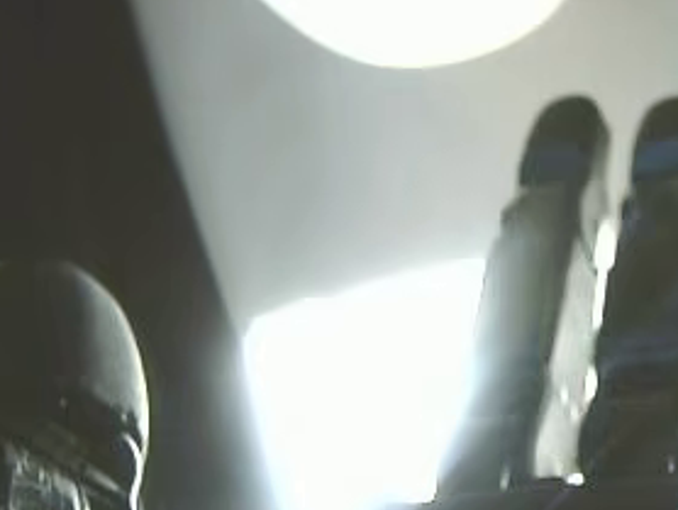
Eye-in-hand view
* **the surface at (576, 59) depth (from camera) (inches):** 23.3
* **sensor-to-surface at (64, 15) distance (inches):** 31.9
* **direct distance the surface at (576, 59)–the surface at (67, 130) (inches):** 18.7
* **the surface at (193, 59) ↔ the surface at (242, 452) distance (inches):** 14.9
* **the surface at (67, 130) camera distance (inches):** 31.1
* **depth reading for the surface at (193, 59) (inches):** 29.5
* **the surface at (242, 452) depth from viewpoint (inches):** 31.8
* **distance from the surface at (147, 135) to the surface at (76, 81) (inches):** 3.2
